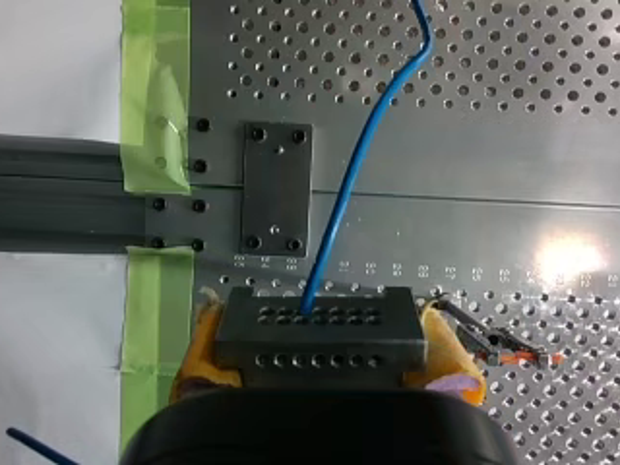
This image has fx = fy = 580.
The straight-line distance between the surface at <123, 400> and the surface at <481, 121> is 34.2 cm.
The straight-line distance between the surface at <390, 365> and the surface at <615, 235> is 37.8 cm.
The straight-line distance between the surface at <68, 221> and the surface at <307, 57> is 21.9 cm.
